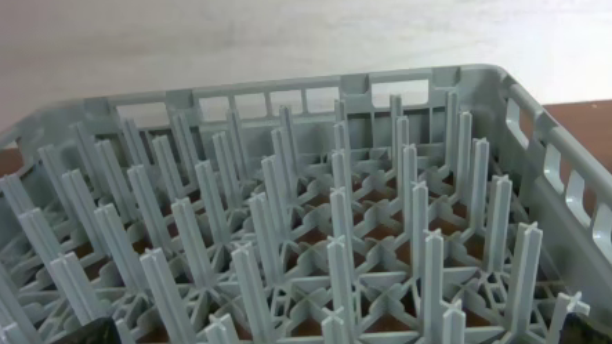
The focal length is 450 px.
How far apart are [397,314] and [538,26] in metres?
0.443

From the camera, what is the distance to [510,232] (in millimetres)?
348

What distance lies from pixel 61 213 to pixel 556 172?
446 mm

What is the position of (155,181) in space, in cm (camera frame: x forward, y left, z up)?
(49.1, 15.8, -1.1)

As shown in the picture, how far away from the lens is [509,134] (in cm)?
40.7

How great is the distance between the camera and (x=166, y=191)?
47.5 cm

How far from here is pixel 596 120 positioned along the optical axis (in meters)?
0.531

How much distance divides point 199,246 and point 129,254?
53 millimetres

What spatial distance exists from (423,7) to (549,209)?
334mm

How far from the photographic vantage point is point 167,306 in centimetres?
27.1

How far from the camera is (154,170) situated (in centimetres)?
50.3

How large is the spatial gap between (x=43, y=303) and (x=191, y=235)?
13.3cm

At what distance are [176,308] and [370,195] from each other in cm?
21.9

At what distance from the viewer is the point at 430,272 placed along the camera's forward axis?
0.848 ft

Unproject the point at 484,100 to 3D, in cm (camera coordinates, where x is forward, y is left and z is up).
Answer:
(45.9, -18.8, 7.6)

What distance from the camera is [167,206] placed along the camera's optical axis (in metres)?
0.465

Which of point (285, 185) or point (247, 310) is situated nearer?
point (247, 310)

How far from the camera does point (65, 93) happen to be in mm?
661

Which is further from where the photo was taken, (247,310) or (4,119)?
(4,119)

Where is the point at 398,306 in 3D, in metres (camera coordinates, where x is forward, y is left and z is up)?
(0.296, -0.063, -0.090)

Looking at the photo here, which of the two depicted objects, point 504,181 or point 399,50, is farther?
point 399,50

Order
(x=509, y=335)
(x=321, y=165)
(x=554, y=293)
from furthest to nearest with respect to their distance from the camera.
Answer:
(x=321, y=165) → (x=554, y=293) → (x=509, y=335)

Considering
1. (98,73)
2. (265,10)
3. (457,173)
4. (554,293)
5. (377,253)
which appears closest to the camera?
(554,293)
